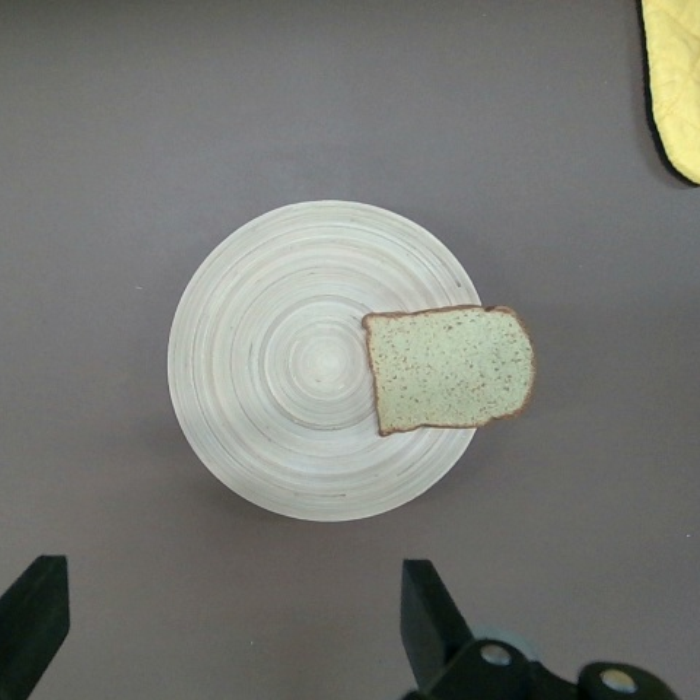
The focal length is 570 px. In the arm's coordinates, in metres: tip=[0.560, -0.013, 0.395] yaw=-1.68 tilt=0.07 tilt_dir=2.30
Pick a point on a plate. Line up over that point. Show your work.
Plate: at (270, 378)
Where the gripper would land: (281, 364)
Error right in the image ≈ -0.011 m
Error up in the image ≈ -0.013 m
Image right, in the arm's axes = (cos(yaw), sin(yaw)) = (cos(-1.68), sin(-1.68)) = (-0.109, -0.994)
Image up, in the arm's axes = (-sin(yaw), cos(yaw)) = (0.994, -0.109)
Move = error right × image right + error up × image up = -0.011 × (-0.109, -0.994) + (-0.013) × (0.994, -0.109) = (-0.012, 0.012) m
Goal = tip + move = (0.560, -0.013) + (-0.012, 0.012) = (0.548, -0.001) m
Distance to move = √((-0.012)² + 0.012²) = 0.017 m
Lined up already (within 0.02 m)? 0.017 < 0.02, so yes
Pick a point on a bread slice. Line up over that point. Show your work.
Bread slice: at (454, 365)
Where the gripper would land: (281, 364)
Error right in the image ≈ 0.154 m
Error up in the image ≈ 0.005 m
Image right, in the arm's axes = (cos(yaw), sin(yaw)) = (cos(-1.68), sin(-1.68)) = (-0.109, -0.994)
Image up, in the arm's axes = (-sin(yaw), cos(yaw)) = (0.994, -0.109)
Move = error right × image right + error up × image up = 0.154 × (-0.109, -0.994) + 0.005 × (0.994, -0.109) = (-0.012, -0.154) m
Goal = tip + move = (0.560, -0.013) + (-0.012, -0.154) = (0.548, -0.167) m
Distance to move = √((-0.012)² + (-0.154)²) = 0.154 m
Lined up already (within 0.02 m)? 0.154 ≥ 0.02, so no
